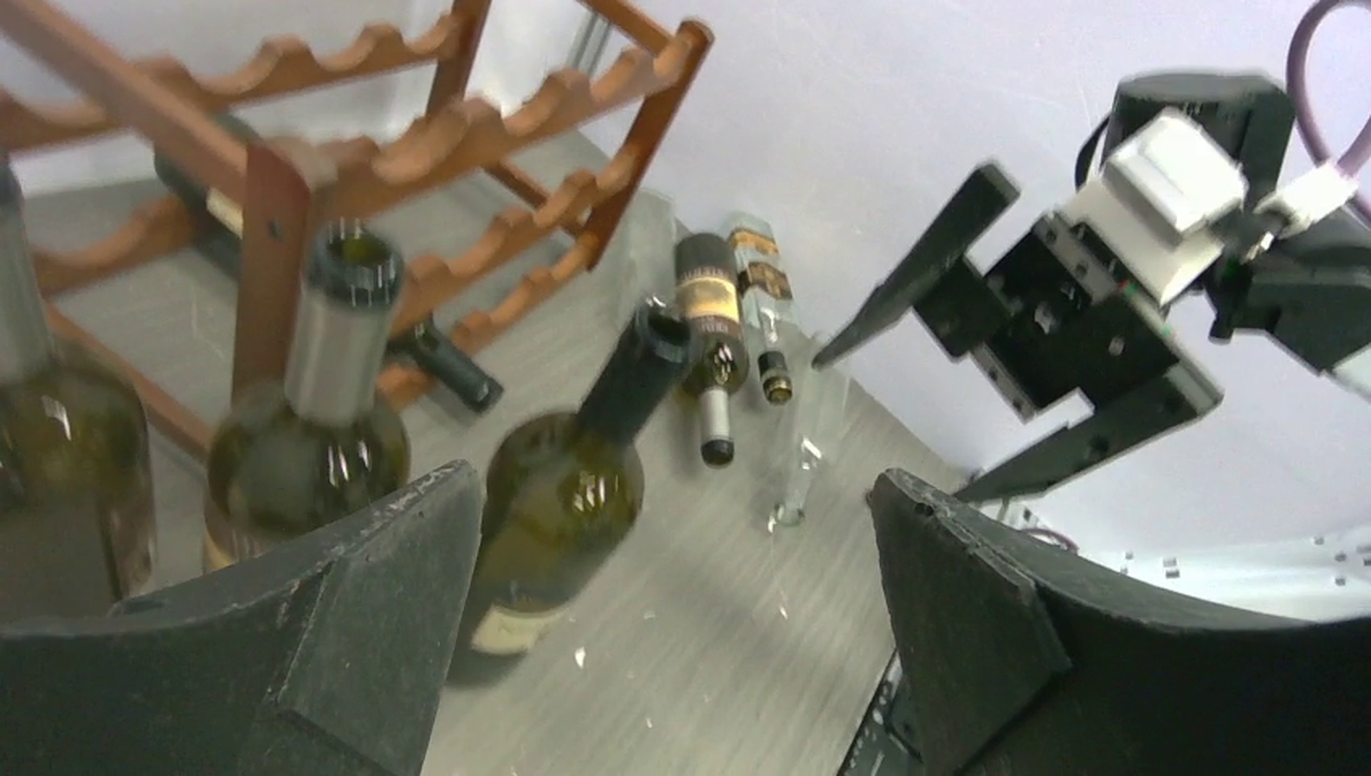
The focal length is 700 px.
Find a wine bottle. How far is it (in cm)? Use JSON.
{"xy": [563, 477], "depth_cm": 30.0}
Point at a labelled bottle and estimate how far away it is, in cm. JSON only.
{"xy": [763, 283], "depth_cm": 76.4}
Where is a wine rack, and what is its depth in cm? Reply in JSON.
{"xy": [301, 181], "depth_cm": 25.4}
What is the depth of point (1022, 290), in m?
0.34
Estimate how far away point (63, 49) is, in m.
0.27
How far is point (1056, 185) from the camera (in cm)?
69.7
